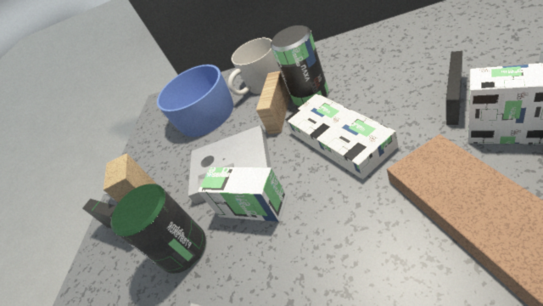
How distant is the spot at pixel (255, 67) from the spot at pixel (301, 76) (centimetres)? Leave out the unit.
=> 12
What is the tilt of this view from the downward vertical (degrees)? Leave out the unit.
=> 48
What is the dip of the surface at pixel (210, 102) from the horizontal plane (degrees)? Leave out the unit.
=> 88
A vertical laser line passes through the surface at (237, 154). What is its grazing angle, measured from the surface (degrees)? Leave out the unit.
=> 90
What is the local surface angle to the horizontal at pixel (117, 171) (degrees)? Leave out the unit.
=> 0
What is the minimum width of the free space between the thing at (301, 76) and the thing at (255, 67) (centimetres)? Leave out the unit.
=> 5
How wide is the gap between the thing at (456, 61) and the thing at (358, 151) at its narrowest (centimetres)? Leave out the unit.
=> 7
